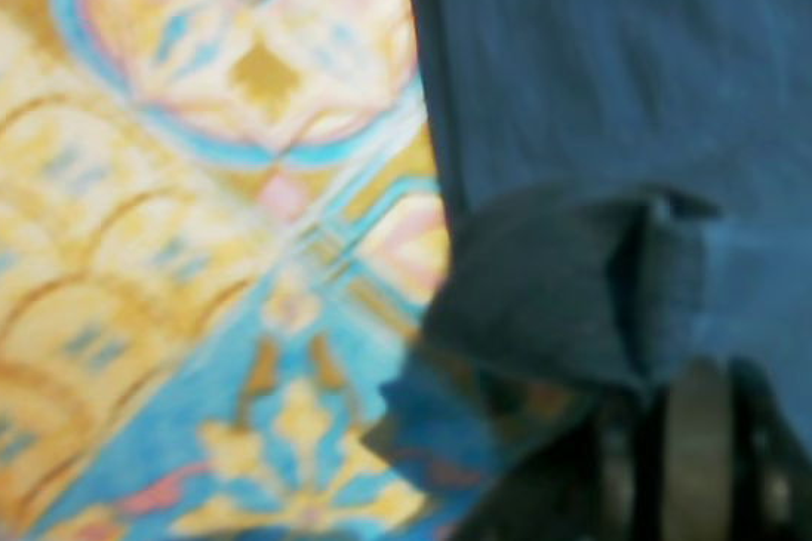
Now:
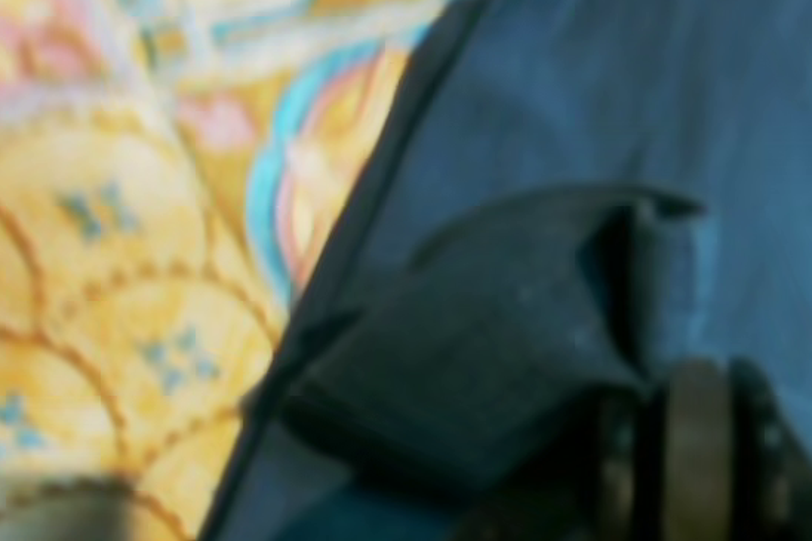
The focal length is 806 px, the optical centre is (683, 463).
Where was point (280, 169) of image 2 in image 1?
out of view
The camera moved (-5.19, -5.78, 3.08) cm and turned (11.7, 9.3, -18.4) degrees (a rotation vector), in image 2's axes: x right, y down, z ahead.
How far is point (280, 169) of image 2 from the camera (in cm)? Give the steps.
Same point in image 1: out of view, so can't triangulate
Depth ≈ 15.5 cm
